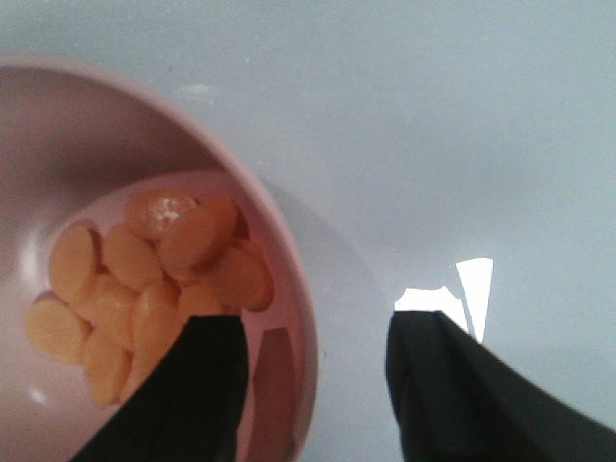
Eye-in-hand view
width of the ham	2.1 cm
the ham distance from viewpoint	15.4 cm
